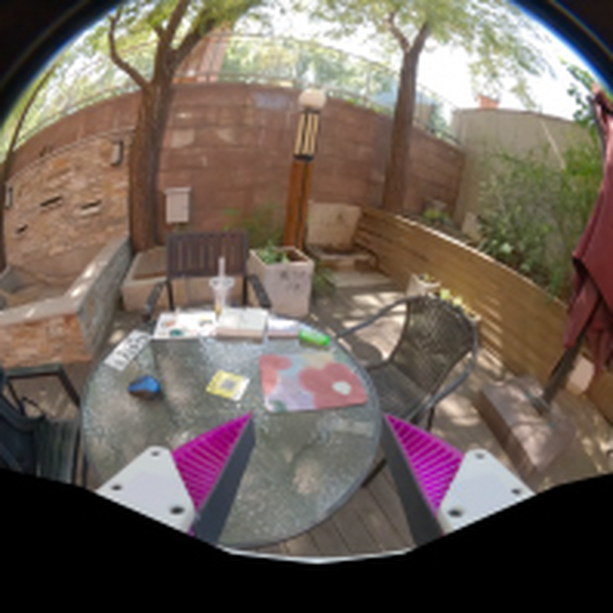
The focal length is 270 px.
Q1. Depth estimate for the brick wall seen at column 220, row 161, please. A rough figure will do.
A1. Approx. 3.0 m.

Q2. Of the two, the planter seen at column 281, row 278 and the white bottle seen at column 226, row 294, which one is farther back?
A2. The planter.

Q3. Checking: how far is the wooden fence seen at column 482, row 284 from my camera right now? A rough figure will do.
A3. Approx. 2.2 m.

Q4. Looking at this photo, what's the depth of the white box seen at column 183, row 331? A rough figure will do.
A4. Approx. 0.8 m.

Q5. depth from camera for the surface at column 275, row 100
A rough figure will do.
A5. Approx. 2.8 m.

Q6. How far is the surface at column 235, row 112 beyond the surface at column 164, row 358 as seen from the camera? A rough figure will do.
A6. Approx. 2.0 m.

Q7. I need the actual distance from the planter seen at column 281, row 278 to the wooden fence seen at column 482, row 284, not the on-screen one. A rough figure will do.
A7. Approx. 1.9 m.

Q8. Check which of the surface at column 506, row 334 and the surface at column 174, row 186 is farther from the camera.
A8. The surface at column 174, row 186.

